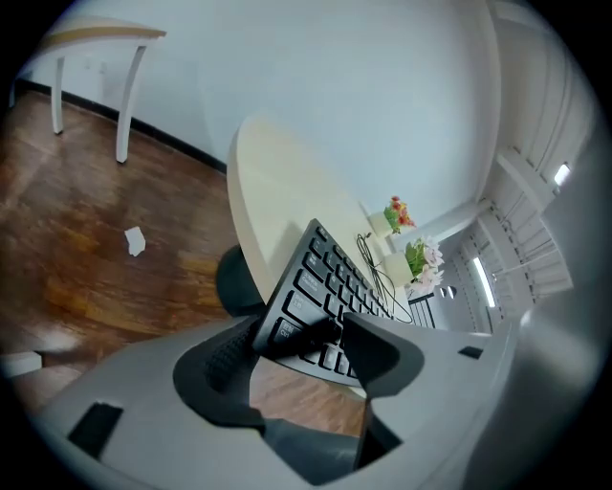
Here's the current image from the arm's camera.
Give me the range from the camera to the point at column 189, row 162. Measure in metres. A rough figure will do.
0.84 metres
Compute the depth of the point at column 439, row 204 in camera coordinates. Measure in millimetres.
1802 millimetres
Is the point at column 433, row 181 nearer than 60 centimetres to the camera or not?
no
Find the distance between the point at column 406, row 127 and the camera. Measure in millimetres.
870 millimetres
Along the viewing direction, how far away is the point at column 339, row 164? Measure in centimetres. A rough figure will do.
118 centimetres
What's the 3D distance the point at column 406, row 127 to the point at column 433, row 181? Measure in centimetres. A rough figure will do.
95 centimetres
